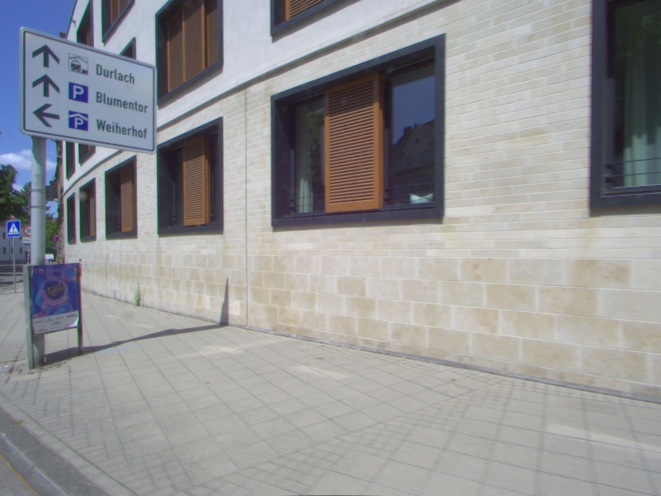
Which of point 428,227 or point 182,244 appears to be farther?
point 182,244

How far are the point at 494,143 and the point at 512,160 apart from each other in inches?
10.7

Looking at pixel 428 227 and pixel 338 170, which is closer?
pixel 428 227

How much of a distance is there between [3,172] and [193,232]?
50653 millimetres

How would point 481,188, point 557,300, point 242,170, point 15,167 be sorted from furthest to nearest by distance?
point 15,167 > point 242,170 > point 481,188 > point 557,300

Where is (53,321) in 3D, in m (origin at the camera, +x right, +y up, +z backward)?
(-3.66, -0.93, -5.33)

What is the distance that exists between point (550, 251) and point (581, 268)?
12.4 inches

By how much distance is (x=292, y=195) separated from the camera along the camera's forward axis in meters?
6.87

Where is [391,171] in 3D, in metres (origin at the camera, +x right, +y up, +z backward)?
(0.87, 1.05, -5.80)

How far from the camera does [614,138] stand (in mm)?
4049

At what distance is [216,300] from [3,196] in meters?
49.1

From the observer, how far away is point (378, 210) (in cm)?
555

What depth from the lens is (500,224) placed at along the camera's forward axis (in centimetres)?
442

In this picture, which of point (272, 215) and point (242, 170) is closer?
point (272, 215)

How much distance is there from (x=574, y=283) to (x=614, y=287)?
32 centimetres

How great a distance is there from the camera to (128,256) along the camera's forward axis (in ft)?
37.8

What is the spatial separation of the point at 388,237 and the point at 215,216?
4.69 metres

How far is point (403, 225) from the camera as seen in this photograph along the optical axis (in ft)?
16.9

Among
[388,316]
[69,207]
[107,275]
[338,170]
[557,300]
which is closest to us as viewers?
[557,300]

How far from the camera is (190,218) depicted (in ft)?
29.8

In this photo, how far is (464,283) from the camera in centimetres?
466

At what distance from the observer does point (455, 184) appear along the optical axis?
4.72 meters

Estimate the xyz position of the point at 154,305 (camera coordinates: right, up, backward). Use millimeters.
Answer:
(-4405, -1392, -10124)
